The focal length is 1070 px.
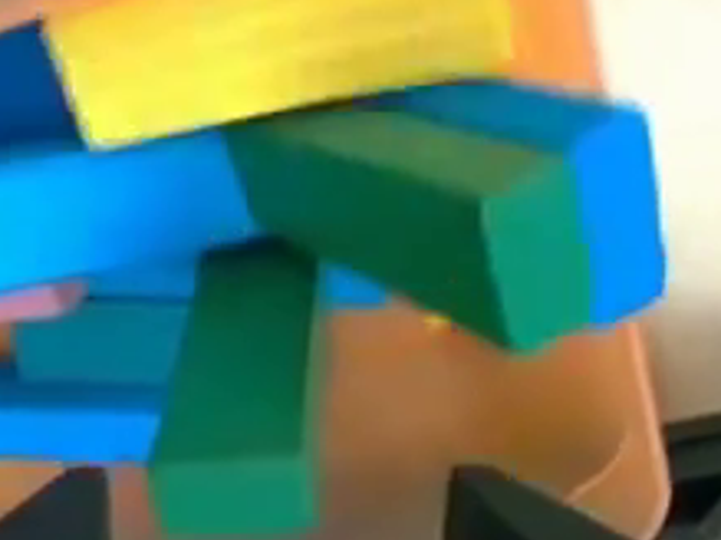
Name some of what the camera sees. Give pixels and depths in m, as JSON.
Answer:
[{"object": "blocks", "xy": [228, 205], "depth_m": 0.192}]

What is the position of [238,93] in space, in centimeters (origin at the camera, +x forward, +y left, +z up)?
(17.4, 2.0, 2.8)

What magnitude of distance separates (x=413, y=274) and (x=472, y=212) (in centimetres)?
2.0

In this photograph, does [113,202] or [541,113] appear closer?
[541,113]

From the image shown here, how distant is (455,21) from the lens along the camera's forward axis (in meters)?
0.167

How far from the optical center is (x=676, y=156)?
23.1 centimetres

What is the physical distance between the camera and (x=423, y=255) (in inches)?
5.94

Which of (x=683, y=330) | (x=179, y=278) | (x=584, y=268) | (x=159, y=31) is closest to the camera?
(x=584, y=268)

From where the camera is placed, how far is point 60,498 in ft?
0.290

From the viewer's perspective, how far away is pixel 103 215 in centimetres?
18.8

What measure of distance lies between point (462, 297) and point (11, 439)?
136mm

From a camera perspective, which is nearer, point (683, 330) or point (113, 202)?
point (113, 202)

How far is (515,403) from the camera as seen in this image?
24.5cm

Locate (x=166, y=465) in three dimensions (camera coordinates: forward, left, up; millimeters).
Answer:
(159, 30, -30)

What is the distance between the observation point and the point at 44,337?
0.232 metres

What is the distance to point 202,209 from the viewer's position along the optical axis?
0.192m

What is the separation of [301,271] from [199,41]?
0.046 metres

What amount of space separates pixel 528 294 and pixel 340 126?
0.144 ft
